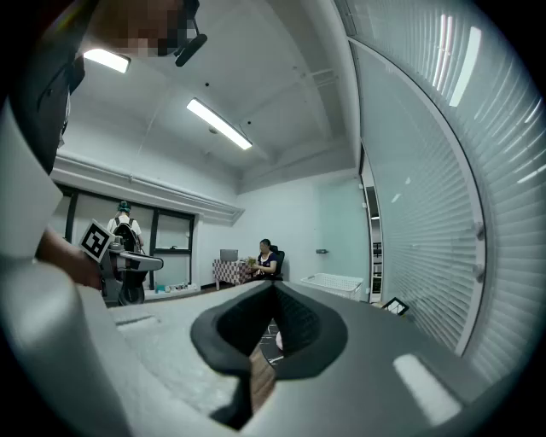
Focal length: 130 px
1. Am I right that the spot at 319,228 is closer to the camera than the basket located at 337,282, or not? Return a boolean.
False
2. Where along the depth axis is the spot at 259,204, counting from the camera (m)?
3.25 metres
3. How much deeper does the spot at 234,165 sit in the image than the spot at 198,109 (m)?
2.32 metres
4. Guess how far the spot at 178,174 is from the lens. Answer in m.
2.42 metres
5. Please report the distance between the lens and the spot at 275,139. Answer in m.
2.81 metres
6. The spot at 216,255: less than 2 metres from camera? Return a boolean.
False
